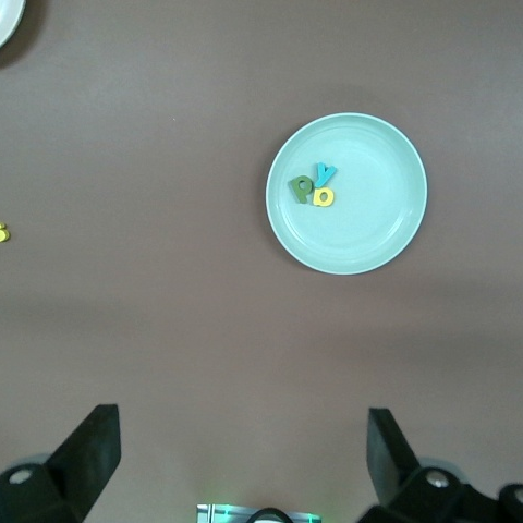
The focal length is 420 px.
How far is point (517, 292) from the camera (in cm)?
57.0
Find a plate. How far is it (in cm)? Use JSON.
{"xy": [353, 234], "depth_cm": 55.2}
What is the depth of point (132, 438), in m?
0.640
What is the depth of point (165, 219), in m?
0.557
